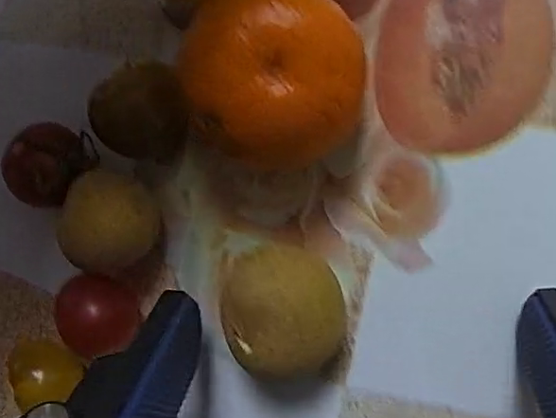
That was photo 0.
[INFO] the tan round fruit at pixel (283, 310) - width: 0.027 m
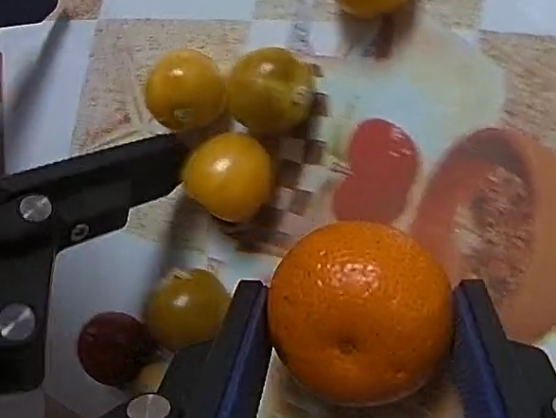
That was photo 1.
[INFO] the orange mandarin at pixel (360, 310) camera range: 0.103 m
